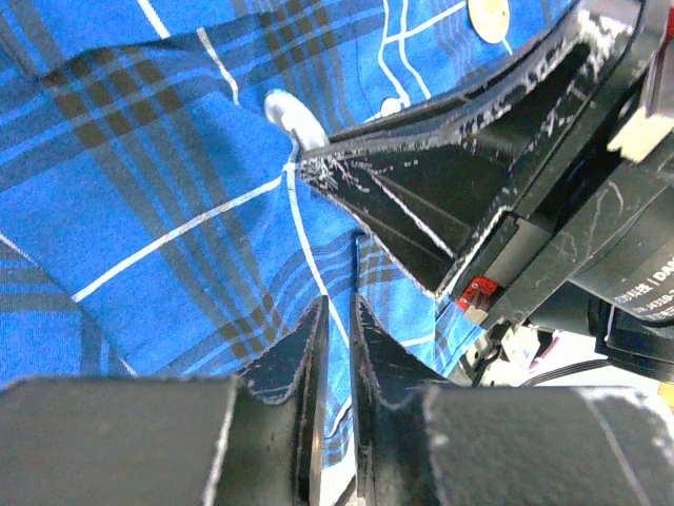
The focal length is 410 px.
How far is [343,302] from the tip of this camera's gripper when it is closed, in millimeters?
78

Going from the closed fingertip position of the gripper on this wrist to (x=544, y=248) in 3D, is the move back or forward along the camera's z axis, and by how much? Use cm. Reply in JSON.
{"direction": "back", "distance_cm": 3.8}

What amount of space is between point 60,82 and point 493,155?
137 mm

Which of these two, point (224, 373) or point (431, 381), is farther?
point (224, 373)

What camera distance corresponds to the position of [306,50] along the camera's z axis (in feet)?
0.636

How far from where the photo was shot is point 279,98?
18.6 centimetres

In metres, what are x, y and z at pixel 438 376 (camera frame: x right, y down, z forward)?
(0.019, 0.024, 0.083)

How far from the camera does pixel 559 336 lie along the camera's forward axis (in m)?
0.407

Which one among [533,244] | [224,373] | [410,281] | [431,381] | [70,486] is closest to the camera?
[70,486]

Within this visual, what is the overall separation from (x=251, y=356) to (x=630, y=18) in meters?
0.174

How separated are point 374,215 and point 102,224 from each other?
0.326ft

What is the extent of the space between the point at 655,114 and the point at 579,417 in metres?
0.073

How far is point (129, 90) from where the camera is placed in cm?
14.3

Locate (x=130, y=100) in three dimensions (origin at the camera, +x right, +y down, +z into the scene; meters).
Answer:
(-0.075, -0.054, 0.144)

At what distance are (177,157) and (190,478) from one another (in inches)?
5.76

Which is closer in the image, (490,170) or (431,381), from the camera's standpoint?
(431,381)

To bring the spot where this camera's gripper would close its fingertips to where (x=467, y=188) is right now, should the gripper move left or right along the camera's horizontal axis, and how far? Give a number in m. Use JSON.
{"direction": "right", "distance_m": 0.041}

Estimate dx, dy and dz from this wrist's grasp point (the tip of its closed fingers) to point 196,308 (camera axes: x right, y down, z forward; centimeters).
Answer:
(-5.9, 0.4, 2.3)

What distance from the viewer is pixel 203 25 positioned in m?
0.159

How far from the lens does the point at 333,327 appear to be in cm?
22.2

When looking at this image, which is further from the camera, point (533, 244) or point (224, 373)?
point (224, 373)

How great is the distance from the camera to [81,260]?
14.4 centimetres

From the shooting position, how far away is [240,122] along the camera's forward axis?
0.561ft

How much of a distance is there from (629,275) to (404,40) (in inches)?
7.33

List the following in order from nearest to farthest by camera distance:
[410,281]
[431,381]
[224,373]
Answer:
1. [431,381]
2. [224,373]
3. [410,281]

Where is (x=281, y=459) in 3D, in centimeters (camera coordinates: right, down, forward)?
(-0.9, 3.1, 6.2)

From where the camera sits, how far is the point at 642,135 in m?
0.081
